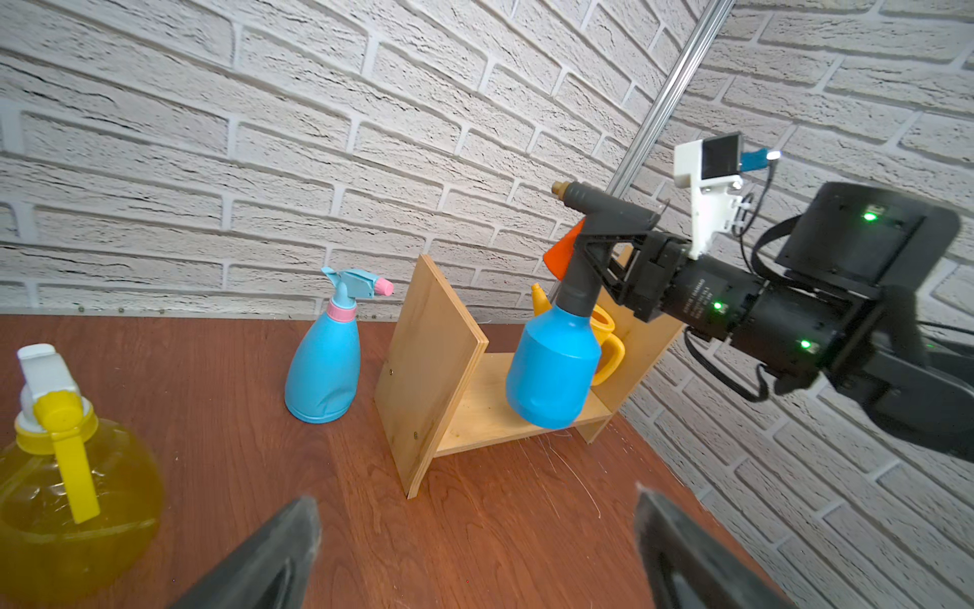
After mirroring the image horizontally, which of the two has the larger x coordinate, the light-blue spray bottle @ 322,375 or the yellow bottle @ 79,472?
The yellow bottle.
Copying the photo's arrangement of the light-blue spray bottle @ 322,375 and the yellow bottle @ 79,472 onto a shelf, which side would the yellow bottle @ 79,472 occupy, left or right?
Left.
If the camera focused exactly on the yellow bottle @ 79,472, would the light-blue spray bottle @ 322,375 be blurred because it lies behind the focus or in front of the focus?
Behind the focus.
